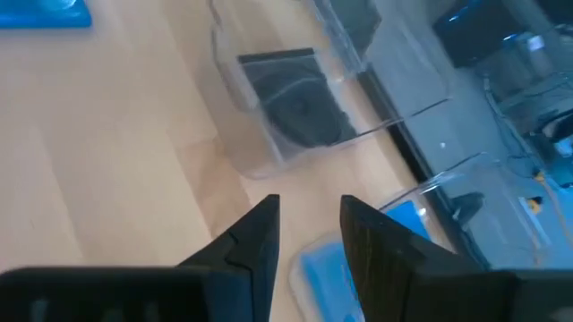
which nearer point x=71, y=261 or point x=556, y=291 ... Point x=556, y=291
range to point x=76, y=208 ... 219 millimetres
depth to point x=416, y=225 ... 348 millimetres
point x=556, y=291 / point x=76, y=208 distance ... 267 millimetres
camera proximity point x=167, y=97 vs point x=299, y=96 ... Point x=167, y=97
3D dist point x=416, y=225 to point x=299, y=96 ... 212 millimetres
